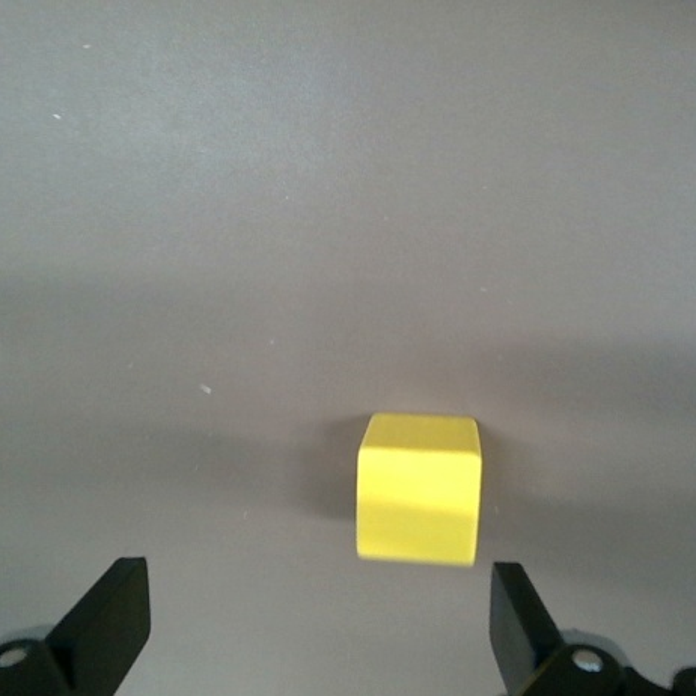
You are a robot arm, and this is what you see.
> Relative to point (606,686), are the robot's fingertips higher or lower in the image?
higher
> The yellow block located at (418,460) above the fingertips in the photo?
yes
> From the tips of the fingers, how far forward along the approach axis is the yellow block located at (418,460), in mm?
~70 millimeters
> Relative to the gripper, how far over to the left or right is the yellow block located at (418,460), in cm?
3.3 centimeters right
